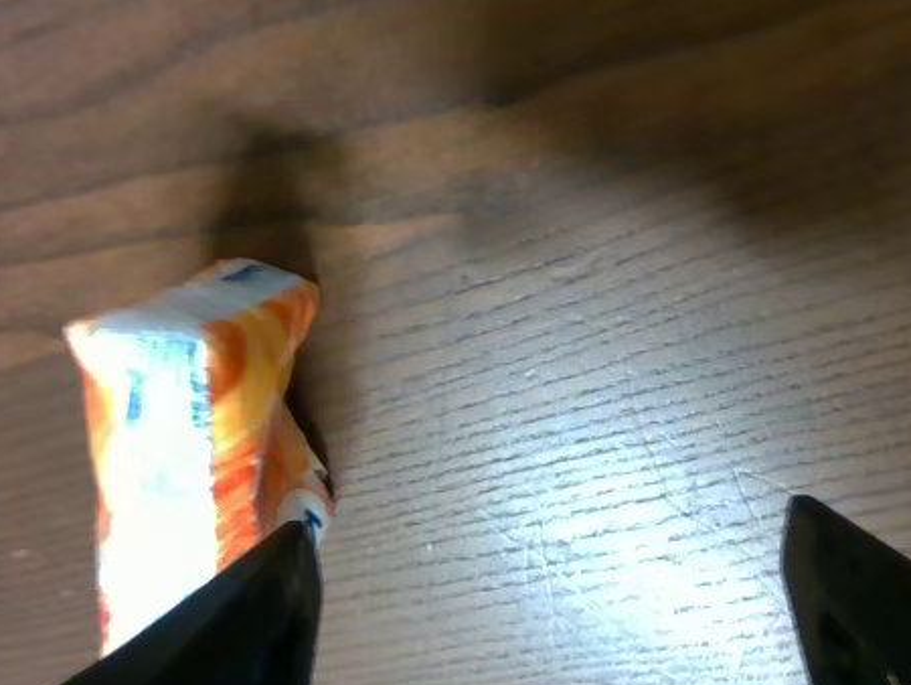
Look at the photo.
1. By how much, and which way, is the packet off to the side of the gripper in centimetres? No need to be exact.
Left: 6 cm
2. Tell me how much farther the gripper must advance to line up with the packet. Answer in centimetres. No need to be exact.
2 cm
